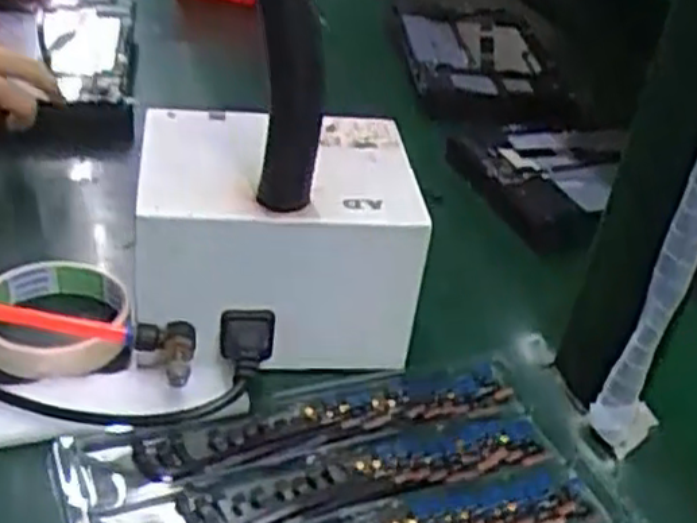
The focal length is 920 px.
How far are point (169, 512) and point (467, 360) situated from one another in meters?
0.200

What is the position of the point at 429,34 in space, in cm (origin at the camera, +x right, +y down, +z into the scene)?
(8.0, -22.5, 91.2)

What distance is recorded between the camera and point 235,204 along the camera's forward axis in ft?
1.606

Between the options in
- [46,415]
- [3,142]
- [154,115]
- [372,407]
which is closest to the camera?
[46,415]

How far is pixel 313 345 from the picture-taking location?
52.3 cm

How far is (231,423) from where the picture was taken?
0.487 meters

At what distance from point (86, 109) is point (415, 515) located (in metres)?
0.453

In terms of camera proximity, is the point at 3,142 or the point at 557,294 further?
the point at 3,142

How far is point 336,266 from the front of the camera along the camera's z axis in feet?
1.597

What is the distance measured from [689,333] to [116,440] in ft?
1.270

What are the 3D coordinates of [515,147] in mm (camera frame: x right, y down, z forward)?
(145, -99, 800)

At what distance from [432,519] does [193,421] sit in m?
0.131

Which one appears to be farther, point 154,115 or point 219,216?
point 154,115

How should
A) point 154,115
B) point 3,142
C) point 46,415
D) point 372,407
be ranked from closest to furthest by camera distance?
point 46,415 < point 372,407 < point 154,115 < point 3,142

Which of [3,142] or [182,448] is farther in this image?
[3,142]

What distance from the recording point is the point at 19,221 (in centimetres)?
70.0

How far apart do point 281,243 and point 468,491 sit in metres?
0.160

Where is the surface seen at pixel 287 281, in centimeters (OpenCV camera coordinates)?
(-3.3, 1.0, 49.2)

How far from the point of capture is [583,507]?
1.556 ft

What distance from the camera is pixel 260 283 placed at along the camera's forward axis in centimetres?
49.4

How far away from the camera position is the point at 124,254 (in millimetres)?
648

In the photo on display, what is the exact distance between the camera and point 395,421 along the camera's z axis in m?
0.505

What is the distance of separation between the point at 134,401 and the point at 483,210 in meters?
0.337
